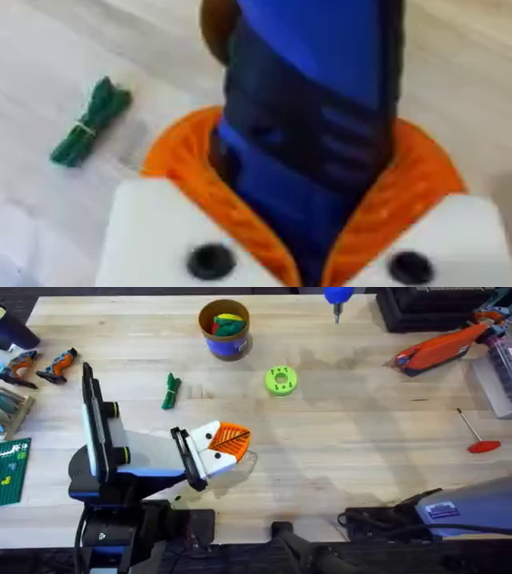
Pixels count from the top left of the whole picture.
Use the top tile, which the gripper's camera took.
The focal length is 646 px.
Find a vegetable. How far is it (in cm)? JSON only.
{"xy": [90, 122], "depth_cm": 63.7}
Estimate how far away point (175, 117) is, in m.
0.64
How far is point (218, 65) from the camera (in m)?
0.65
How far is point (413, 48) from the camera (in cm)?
60.5
